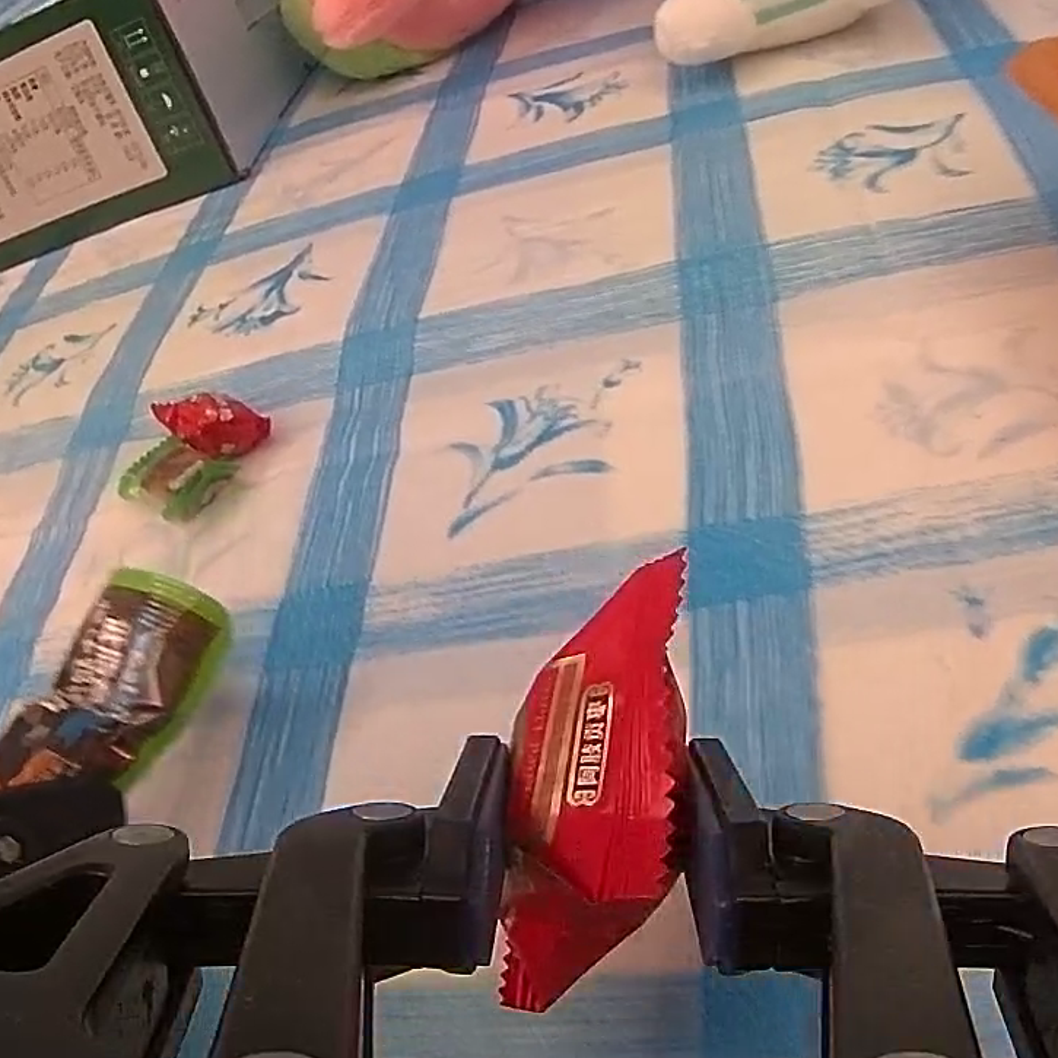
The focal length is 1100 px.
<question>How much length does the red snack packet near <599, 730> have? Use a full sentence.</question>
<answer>Based on the photo, the length of the red snack packet near <599, 730> is estimated at 48 mm.</answer>
